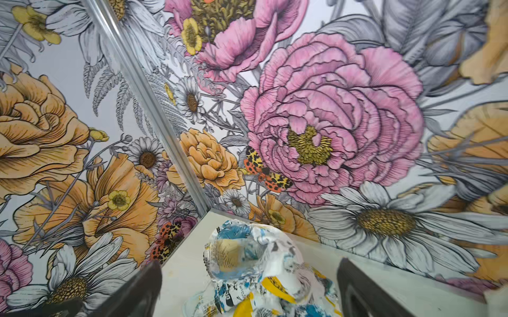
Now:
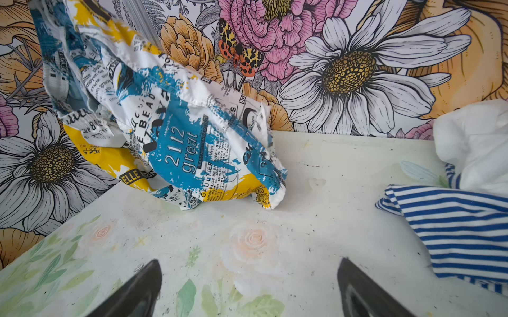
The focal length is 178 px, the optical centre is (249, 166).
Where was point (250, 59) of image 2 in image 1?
[277, 181]
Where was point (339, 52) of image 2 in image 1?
[376, 206]
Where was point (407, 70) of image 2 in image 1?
[450, 238]
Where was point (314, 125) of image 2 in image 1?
[343, 244]
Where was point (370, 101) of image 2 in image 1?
[408, 247]
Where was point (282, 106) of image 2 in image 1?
[309, 221]
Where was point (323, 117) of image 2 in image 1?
[354, 242]
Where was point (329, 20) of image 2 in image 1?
[367, 182]
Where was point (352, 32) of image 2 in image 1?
[392, 197]
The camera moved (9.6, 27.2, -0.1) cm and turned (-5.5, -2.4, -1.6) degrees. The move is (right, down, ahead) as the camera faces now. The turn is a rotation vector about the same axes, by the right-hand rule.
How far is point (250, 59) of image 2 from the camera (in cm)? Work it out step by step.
Match in image 1: (277, 181)
Lens distortion: small, but non-square pixels can throw off triangulation
Estimated depth ≈ 49.6 cm
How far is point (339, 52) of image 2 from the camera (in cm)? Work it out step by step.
Match in image 1: (376, 206)
Lens distortion: small, but non-square pixels can throw off triangulation
Estimated depth ≈ 37.1 cm
